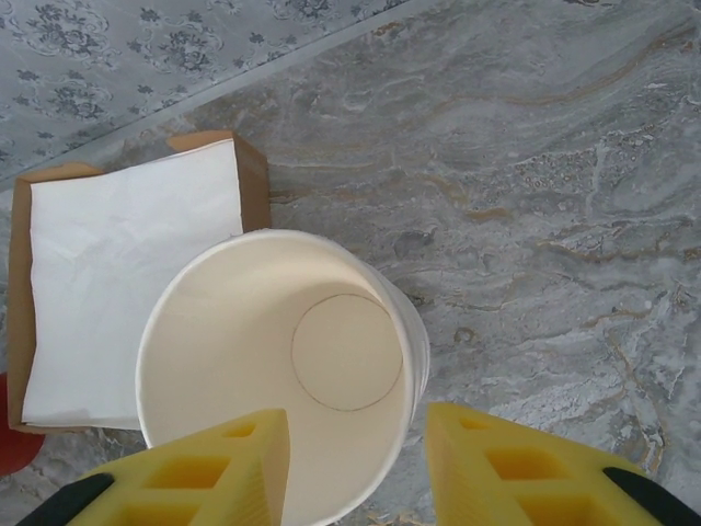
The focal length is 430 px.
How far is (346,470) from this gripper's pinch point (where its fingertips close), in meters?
0.054

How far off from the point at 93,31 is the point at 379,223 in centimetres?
26.1

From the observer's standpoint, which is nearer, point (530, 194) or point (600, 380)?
point (600, 380)

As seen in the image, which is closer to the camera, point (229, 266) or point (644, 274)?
point (229, 266)

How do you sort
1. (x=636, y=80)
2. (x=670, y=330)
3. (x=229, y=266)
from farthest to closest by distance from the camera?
(x=636, y=80) → (x=670, y=330) → (x=229, y=266)

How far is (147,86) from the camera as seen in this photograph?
0.388 meters

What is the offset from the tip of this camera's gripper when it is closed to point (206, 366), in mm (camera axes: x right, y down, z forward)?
(-54, 2, 61)

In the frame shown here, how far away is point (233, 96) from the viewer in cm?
38.8

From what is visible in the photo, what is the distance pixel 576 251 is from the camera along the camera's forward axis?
0.994 feet

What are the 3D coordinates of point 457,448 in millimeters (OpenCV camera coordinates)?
(17, 30, 70)

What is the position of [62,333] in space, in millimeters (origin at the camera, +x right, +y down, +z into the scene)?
(-238, 58, 348)

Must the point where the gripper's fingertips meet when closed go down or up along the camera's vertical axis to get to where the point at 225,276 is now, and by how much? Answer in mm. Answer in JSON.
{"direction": "up", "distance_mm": 31}

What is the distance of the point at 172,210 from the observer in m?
0.340

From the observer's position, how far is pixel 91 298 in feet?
1.137

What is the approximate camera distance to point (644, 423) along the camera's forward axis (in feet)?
0.918

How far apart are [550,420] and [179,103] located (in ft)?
1.350

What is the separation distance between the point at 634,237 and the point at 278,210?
26.9 cm

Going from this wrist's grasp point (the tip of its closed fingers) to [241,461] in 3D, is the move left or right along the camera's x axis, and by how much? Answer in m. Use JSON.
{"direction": "left", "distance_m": 0.019}

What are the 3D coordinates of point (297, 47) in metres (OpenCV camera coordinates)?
(-0.049, -0.192, 0.379)

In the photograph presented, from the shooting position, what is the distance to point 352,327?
0.228m

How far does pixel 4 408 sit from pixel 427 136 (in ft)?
1.374

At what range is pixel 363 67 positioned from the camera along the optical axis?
36.1 cm

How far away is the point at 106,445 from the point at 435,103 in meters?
0.405

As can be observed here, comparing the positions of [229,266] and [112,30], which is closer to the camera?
[229,266]

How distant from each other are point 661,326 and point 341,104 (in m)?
0.290

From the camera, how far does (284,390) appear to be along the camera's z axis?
201mm

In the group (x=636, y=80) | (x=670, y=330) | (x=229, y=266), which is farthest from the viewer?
(x=636, y=80)
